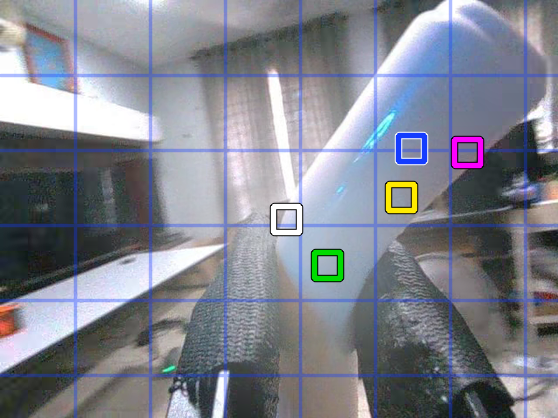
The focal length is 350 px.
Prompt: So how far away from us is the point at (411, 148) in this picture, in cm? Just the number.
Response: 6.4

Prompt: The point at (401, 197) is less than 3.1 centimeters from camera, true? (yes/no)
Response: no

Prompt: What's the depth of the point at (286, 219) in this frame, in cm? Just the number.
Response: 7.8

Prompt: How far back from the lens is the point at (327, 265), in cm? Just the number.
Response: 7.0

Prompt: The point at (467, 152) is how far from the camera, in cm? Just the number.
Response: 6.5

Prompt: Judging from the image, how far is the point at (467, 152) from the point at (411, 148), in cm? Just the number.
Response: 1.1

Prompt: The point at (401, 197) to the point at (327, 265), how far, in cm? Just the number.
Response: 1.9

